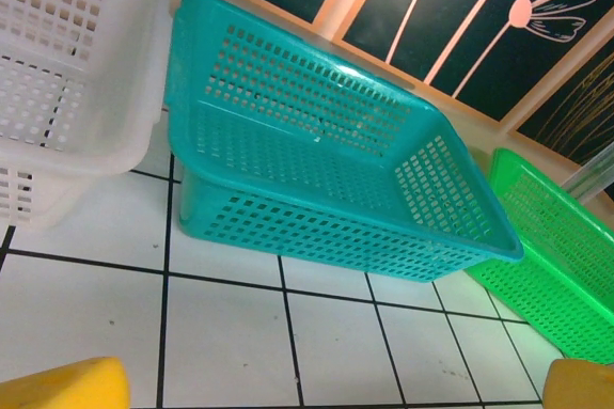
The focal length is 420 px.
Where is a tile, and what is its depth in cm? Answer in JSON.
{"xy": [227, 341], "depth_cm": 30.6}
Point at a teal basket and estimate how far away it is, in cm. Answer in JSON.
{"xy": [315, 161], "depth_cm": 51.6}
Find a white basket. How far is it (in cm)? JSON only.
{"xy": [80, 33], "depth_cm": 37.8}
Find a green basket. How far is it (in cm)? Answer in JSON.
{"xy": [583, 287], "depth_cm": 46.1}
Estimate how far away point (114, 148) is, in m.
0.231
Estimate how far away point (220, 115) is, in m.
0.472
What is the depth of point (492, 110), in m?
0.653
